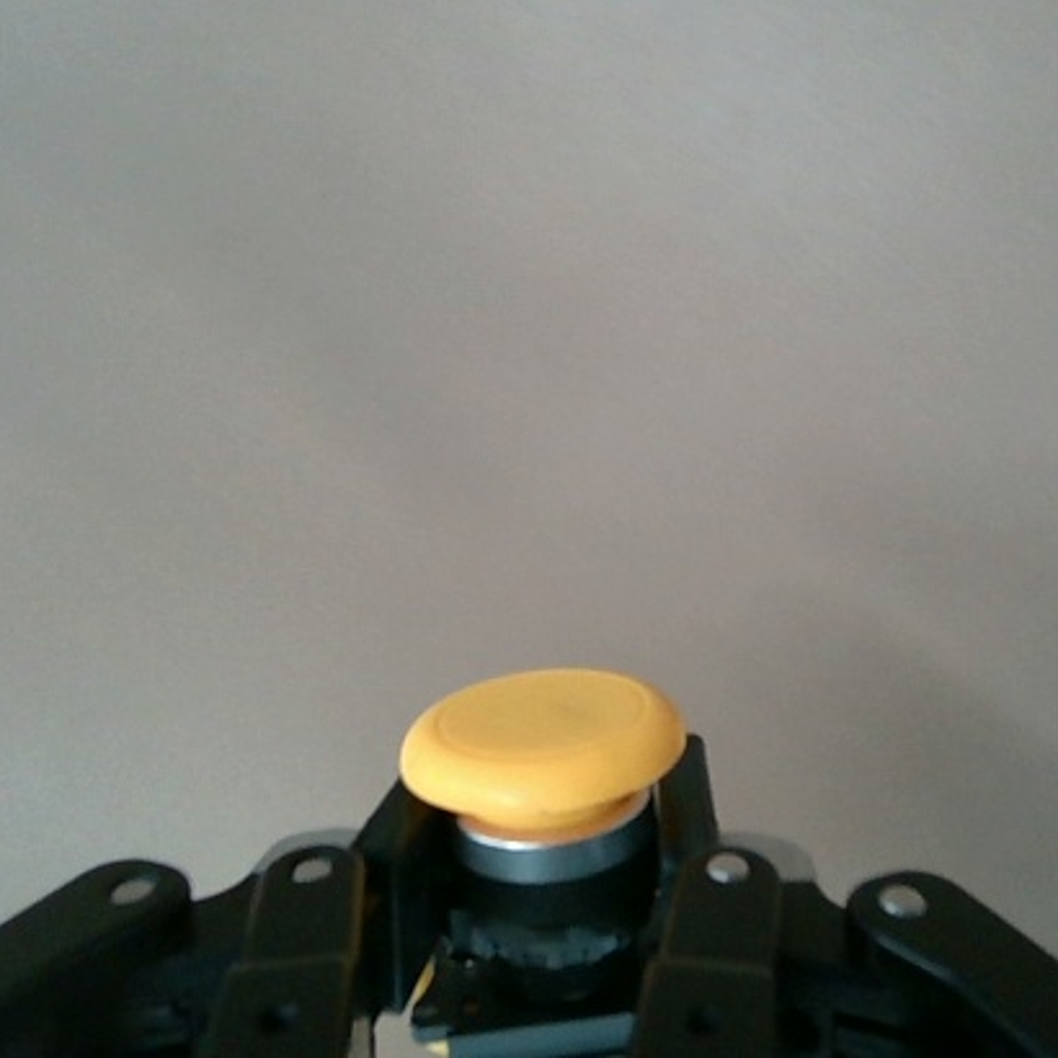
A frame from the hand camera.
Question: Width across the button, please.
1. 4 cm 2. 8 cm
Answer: 1

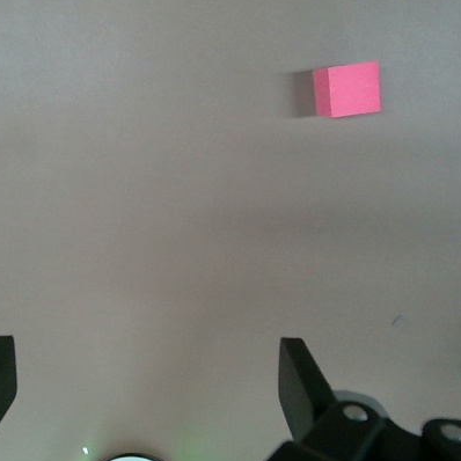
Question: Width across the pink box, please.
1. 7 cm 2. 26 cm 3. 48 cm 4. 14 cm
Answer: 1

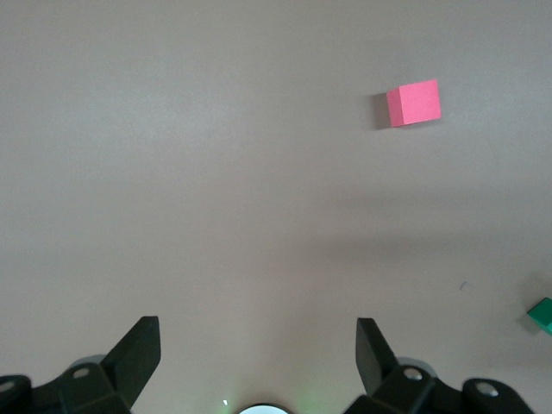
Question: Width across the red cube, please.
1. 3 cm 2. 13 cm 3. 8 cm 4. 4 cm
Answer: 3

